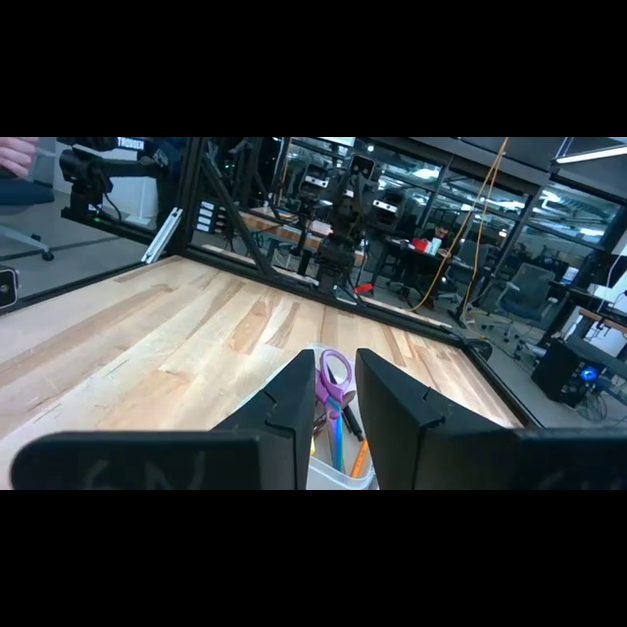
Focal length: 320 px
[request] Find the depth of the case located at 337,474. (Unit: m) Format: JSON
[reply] {"estimate_m": 0.26}
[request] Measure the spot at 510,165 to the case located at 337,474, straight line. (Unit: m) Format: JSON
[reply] {"estimate_m": 4.90}
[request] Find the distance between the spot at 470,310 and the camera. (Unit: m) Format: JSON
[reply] {"estimate_m": 4.14}
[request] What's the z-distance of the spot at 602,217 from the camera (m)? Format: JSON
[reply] {"estimate_m": 3.96}
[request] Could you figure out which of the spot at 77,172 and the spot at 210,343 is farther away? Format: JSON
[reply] {"estimate": "spot at 77,172"}
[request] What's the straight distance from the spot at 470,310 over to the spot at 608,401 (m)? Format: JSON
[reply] {"estimate_m": 1.63}
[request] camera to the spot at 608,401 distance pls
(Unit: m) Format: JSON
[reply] {"estimate_m": 2.97}
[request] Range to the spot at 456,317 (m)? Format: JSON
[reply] {"estimate_m": 3.97}
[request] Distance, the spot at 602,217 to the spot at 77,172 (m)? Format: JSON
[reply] {"estimate_m": 5.37}
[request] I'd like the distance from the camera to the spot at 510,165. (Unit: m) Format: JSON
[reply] {"estimate_m": 3.98}
